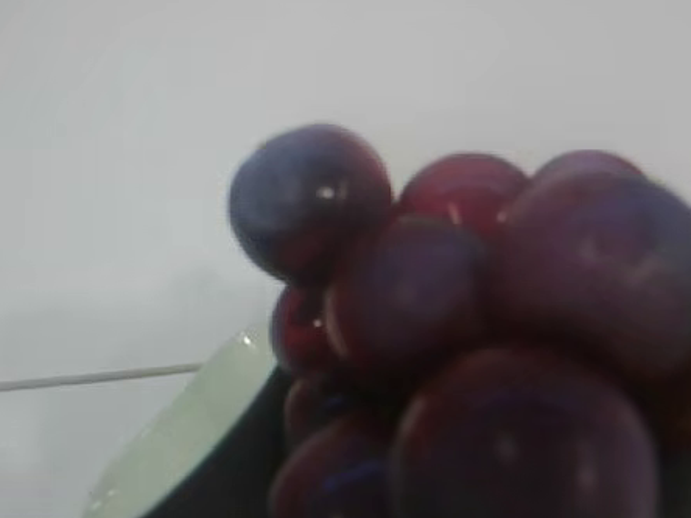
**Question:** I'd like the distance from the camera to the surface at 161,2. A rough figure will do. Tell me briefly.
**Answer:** Somewhere near 50 cm.

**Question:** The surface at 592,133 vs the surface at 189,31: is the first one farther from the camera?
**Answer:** No

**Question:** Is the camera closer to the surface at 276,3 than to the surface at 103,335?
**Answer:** No

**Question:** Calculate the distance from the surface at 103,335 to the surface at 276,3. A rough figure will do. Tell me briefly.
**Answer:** Approximately 25 cm.

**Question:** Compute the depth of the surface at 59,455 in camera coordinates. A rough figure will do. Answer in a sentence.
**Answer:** The camera is 32 cm from the surface at 59,455.

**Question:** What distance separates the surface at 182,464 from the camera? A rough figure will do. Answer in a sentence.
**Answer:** The surface at 182,464 sits about 25 cm away.

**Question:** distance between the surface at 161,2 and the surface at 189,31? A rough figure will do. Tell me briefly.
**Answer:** Approximately 4 cm.

